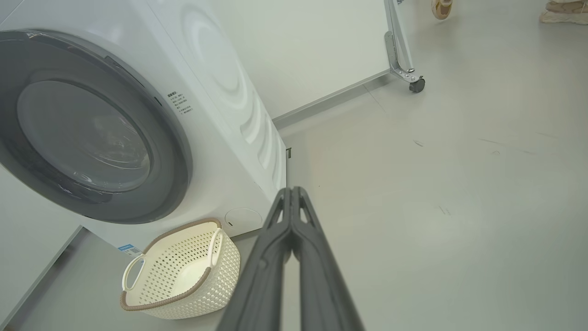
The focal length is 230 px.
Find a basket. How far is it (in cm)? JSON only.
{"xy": [200, 285], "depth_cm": 46.8}
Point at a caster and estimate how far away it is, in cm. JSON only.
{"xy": [417, 85], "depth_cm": 91.1}
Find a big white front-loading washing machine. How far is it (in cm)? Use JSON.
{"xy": [131, 151], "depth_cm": 54.7}
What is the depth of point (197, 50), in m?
0.49
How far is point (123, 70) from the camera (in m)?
0.38
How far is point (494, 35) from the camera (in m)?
1.02
